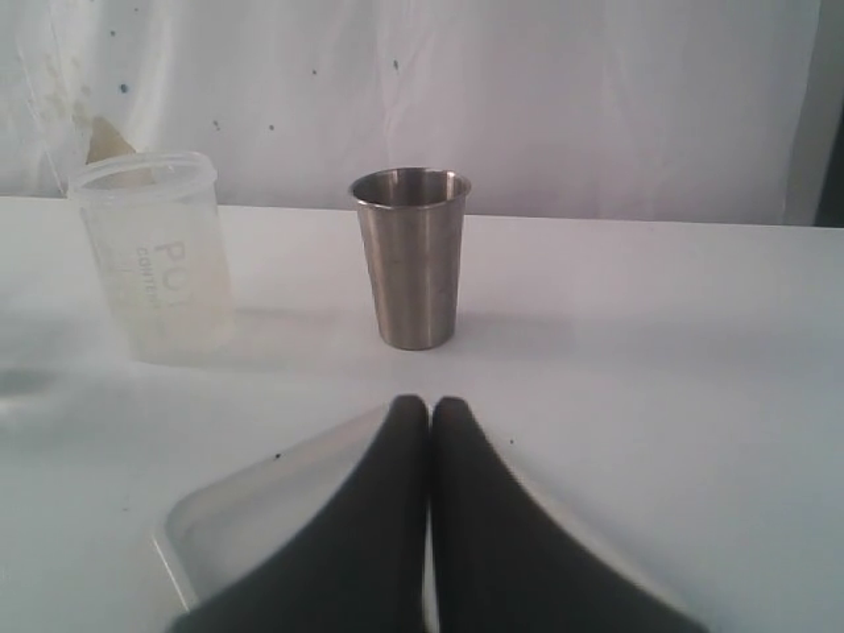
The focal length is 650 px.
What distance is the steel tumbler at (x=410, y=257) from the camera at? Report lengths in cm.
approx. 45cm
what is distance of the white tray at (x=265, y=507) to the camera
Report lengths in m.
approx. 0.36m
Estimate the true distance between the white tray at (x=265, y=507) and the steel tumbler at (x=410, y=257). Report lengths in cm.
approx. 19cm
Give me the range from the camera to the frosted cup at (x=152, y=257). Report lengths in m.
approx. 0.46m
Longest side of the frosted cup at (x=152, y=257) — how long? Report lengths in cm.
approx. 16cm
